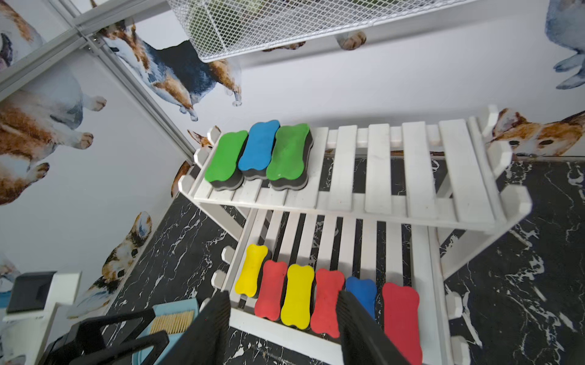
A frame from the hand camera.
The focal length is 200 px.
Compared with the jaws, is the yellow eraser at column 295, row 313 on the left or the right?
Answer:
right
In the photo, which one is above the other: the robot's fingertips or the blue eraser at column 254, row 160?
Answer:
the blue eraser at column 254, row 160
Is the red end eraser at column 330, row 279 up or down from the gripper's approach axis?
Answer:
down
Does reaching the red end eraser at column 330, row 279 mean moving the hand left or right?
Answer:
right
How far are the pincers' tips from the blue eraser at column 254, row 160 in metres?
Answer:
~0.146 metres
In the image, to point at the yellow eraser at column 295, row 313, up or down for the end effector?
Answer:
down
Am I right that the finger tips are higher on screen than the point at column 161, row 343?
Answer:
yes
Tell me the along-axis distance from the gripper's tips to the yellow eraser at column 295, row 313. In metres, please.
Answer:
~0.101 metres
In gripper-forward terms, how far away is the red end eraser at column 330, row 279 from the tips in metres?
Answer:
~0.125 metres
